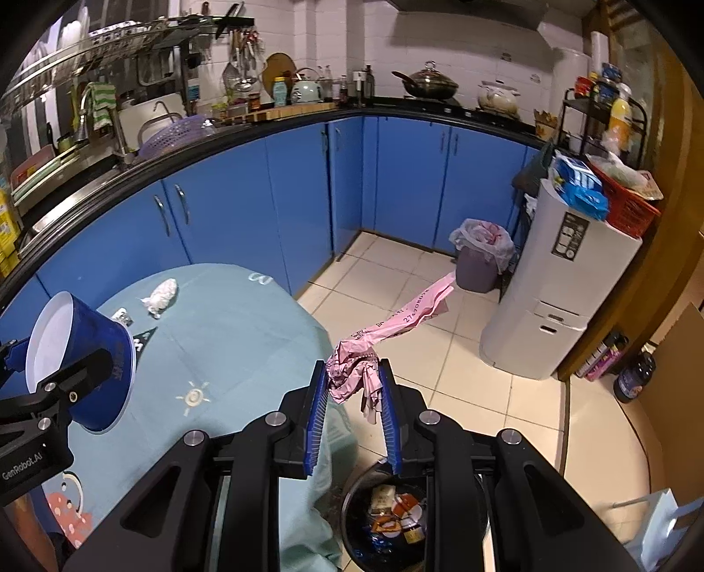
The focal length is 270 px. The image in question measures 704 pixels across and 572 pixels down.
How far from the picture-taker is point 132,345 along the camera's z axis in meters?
0.30

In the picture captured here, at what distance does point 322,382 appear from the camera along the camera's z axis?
100 mm

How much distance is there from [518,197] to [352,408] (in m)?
1.20

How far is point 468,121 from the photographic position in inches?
37.81

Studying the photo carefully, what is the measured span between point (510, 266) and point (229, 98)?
1566 millimetres

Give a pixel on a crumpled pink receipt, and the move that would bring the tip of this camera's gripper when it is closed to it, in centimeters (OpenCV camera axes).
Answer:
(357, 374), offset (0.1, -0.3, -1.4)

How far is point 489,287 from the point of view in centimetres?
124.6

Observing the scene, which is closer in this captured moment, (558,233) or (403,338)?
(558,233)

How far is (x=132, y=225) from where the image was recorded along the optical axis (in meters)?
0.44

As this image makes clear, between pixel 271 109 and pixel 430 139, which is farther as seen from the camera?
pixel 430 139

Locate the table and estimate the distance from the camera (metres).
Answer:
(229, 326), 0.348 metres

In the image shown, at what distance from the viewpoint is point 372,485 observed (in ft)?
1.50

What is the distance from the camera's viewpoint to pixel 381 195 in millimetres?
1441

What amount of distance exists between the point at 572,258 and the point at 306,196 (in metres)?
0.97

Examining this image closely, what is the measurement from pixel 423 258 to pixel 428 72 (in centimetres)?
108.8

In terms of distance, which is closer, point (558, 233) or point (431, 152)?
point (558, 233)

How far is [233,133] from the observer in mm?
608

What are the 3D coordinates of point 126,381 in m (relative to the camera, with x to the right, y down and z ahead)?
(-0.314, 0.115, 0.266)

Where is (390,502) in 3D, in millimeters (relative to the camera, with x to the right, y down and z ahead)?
(82, 433, 451)

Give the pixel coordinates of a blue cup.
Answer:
(97,331)

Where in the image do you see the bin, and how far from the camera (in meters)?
[352, 519], 0.410 meters
